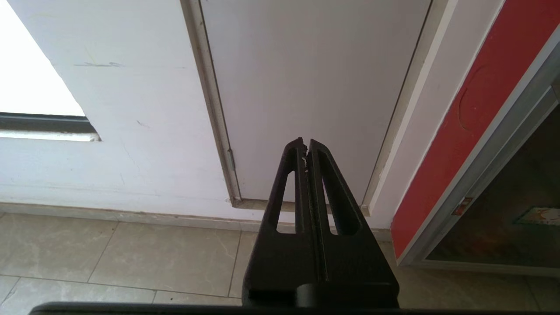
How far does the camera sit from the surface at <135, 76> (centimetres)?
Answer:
78.3 cm
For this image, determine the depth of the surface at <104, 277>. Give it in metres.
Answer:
1.205 m
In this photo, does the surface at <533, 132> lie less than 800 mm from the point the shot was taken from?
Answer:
Yes
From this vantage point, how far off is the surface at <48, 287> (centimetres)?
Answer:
118.9 cm
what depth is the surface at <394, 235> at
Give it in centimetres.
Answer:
111.3 cm
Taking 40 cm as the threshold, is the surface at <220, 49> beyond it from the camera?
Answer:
Yes
